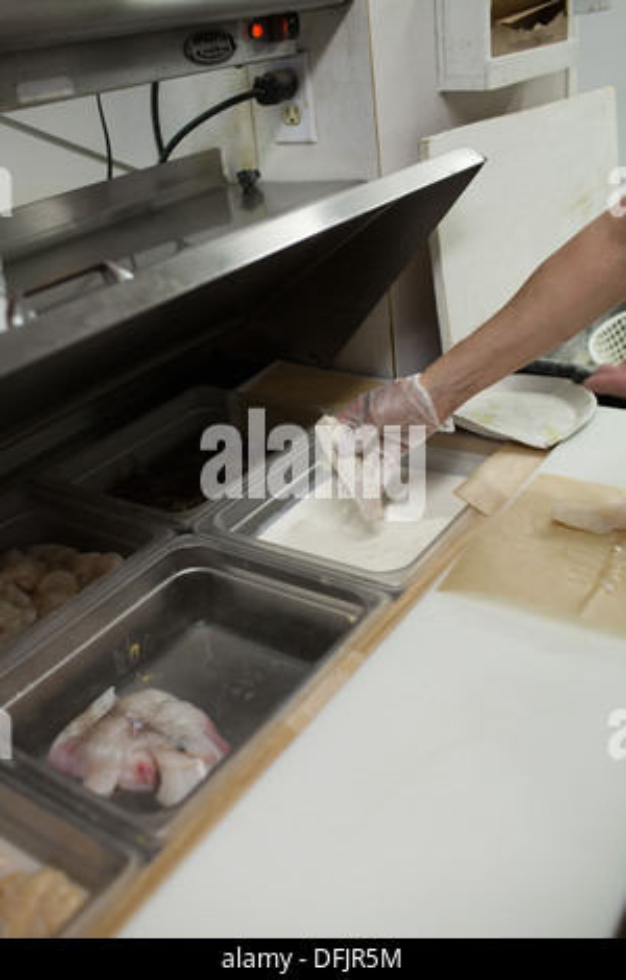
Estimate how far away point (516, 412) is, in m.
1.672
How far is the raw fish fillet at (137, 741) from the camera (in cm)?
112.3
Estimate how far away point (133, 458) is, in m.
1.738
